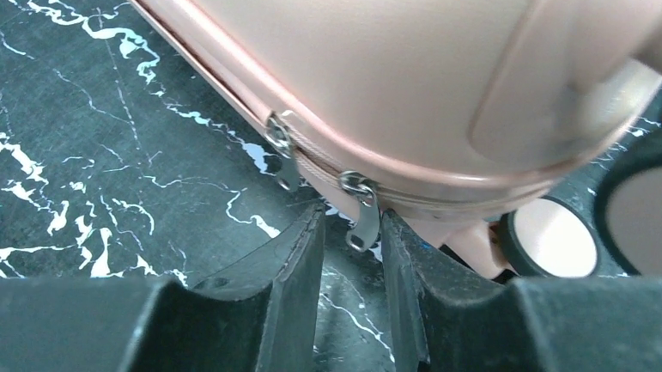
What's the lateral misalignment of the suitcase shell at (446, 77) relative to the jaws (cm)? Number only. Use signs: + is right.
2.2
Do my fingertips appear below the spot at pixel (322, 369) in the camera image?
no
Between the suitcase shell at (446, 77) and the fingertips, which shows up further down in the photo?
the fingertips
